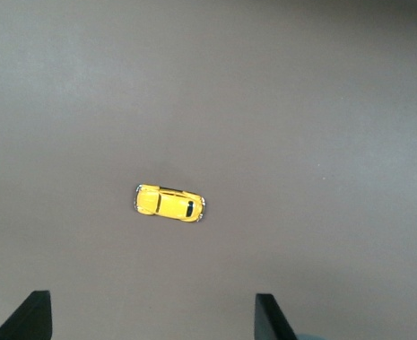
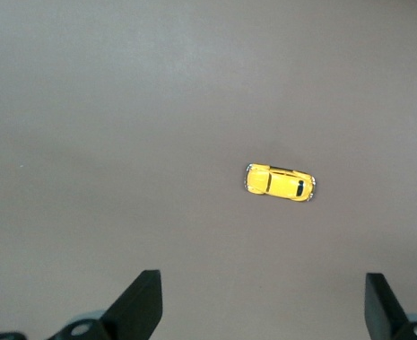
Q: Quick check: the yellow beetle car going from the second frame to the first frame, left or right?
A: left
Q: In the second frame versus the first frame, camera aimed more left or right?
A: left
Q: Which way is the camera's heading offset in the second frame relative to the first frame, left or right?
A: left
